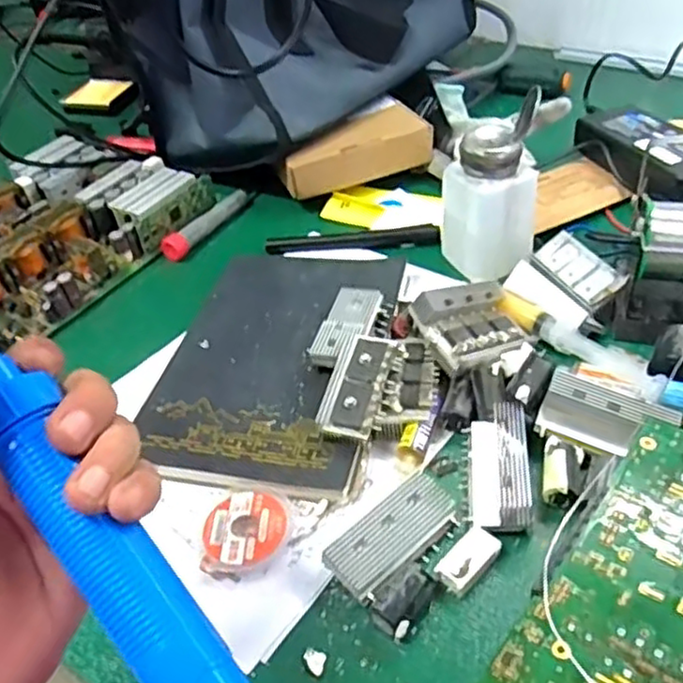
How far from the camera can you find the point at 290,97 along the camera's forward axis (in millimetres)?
582

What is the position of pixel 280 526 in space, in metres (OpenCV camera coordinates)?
(-0.032, 0.097, 0.362)

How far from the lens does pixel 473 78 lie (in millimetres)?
738

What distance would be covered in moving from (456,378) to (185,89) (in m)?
0.390

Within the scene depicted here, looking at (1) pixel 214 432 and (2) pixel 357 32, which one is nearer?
(1) pixel 214 432

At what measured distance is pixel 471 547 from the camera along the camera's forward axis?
1.119ft

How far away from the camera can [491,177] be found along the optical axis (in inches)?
18.40

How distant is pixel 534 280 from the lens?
479mm

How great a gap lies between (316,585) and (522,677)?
112mm

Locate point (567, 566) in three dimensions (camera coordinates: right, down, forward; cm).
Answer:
(9.9, 9.9, 30.5)

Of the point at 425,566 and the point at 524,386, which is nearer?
the point at 425,566

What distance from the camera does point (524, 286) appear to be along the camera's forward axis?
0.478 metres

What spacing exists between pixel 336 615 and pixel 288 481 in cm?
7.9

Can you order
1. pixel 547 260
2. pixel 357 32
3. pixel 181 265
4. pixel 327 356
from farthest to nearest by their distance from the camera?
1. pixel 357 32
2. pixel 181 265
3. pixel 547 260
4. pixel 327 356

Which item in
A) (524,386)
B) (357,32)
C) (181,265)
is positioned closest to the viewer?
(524,386)

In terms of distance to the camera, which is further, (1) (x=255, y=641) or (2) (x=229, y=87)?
(2) (x=229, y=87)

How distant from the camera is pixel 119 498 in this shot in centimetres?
22.1

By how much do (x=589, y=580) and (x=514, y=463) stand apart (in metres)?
0.072

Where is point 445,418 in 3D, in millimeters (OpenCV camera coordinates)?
(61, 45, 405)

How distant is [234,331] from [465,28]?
48.4 centimetres

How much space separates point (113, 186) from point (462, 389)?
1.242 feet

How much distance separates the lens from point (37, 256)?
55.9cm

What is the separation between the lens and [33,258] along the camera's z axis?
557 millimetres
